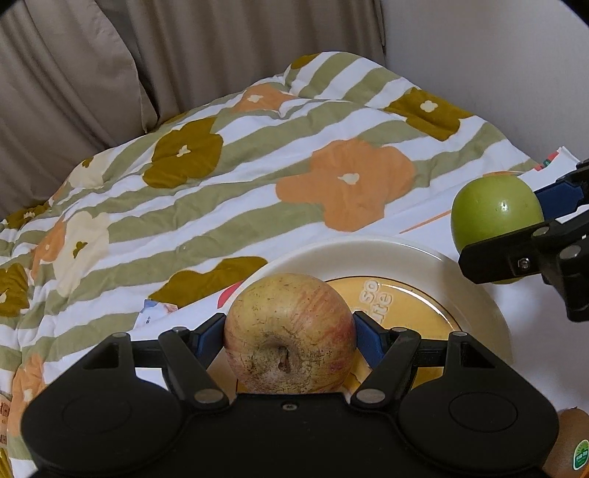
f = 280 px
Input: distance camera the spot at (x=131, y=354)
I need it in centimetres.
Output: Depth: 7.7 cm.
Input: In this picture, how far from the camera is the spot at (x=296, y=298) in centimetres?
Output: It's 12.1 cm away.
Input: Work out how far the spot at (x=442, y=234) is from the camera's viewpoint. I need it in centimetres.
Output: It's 22.0 cm away.
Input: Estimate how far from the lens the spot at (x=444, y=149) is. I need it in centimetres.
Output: Around 52.9 cm.
